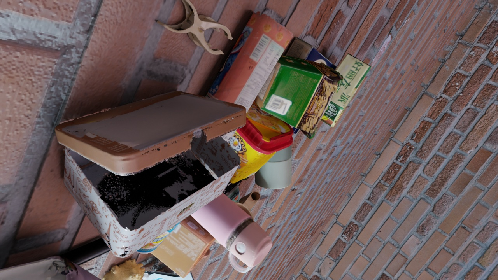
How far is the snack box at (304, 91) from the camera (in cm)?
59.9
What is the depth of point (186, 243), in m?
0.614
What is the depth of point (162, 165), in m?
0.340
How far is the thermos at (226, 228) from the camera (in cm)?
60.7
